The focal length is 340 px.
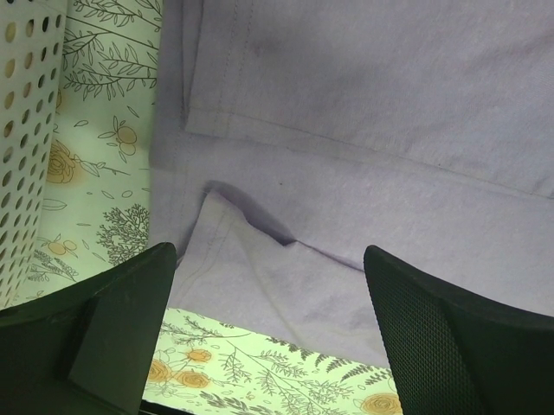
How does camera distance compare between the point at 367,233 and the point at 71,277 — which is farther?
the point at 71,277

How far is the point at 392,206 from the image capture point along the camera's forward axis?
0.624 ft

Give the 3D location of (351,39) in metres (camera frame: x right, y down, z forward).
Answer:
(0.035, -0.074, 0.146)

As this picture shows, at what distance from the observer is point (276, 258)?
0.696 feet

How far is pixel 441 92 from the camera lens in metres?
0.155

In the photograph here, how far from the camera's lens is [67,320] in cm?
7.2

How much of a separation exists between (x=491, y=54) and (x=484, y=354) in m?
0.136

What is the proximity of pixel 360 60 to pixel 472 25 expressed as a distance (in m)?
0.046

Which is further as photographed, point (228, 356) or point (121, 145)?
point (228, 356)

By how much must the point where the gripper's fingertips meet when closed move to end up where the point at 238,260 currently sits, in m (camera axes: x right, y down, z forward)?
(-0.019, 0.014, 0.066)

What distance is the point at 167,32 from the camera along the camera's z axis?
15.0 cm

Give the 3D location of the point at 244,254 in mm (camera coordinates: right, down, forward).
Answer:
(-16, 27, 212)

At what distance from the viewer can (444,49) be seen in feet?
0.478

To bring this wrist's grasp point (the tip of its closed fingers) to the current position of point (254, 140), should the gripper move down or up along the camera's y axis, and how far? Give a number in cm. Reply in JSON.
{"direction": "up", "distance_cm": 5.4}

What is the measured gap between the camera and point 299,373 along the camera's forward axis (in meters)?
0.287

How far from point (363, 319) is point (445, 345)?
0.164 metres

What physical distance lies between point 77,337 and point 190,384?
26.9 centimetres

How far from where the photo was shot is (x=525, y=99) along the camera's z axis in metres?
0.154

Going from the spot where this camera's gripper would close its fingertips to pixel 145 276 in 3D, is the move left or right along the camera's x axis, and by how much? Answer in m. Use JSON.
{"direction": "left", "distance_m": 0.041}

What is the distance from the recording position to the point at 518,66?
147 mm

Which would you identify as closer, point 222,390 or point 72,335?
point 72,335

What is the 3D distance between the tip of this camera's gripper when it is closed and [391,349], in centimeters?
6.2

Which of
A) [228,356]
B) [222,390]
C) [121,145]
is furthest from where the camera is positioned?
[222,390]

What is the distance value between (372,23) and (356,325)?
0.188 meters

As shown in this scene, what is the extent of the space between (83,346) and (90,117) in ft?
0.441

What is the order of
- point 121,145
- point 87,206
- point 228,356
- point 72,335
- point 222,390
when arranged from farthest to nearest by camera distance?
point 222,390 > point 228,356 > point 87,206 > point 121,145 > point 72,335

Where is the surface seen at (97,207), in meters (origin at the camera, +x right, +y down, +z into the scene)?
(-0.105, -0.002, 0.206)
